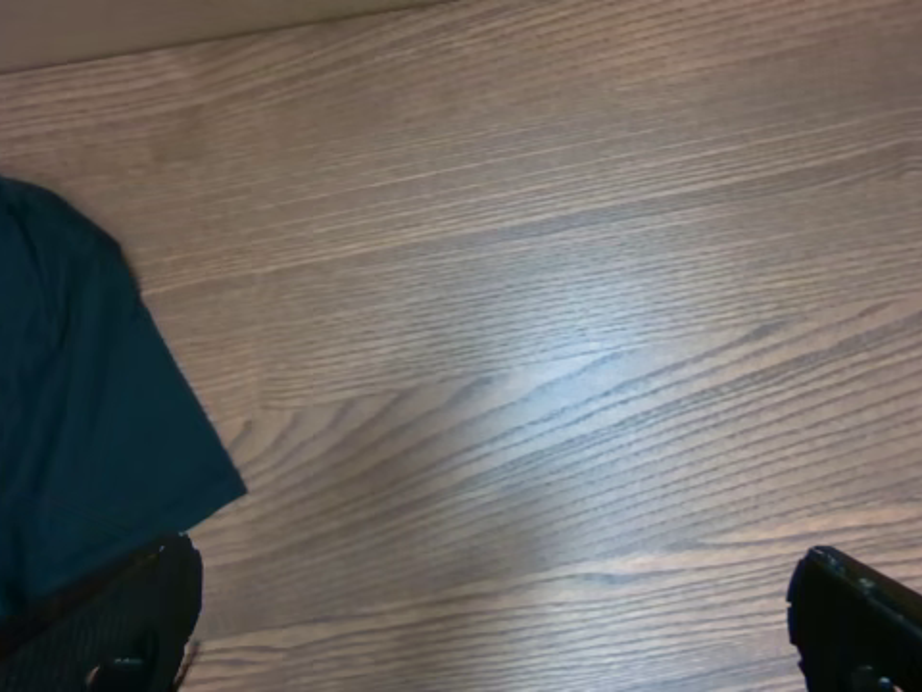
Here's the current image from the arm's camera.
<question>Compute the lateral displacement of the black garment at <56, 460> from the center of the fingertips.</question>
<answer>Laterally, the black garment at <56, 460> lies away from the gripper tips by 26.1 cm left.</answer>
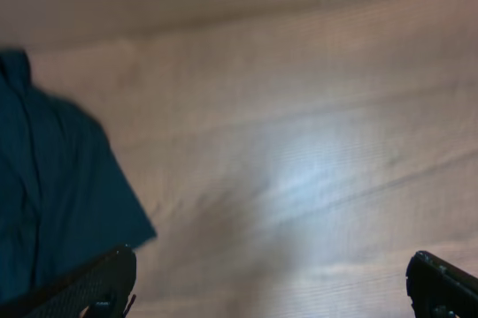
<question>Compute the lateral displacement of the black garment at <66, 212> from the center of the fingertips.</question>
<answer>Laterally, the black garment at <66, 212> lies away from the gripper tips by 26.8 cm left.</answer>
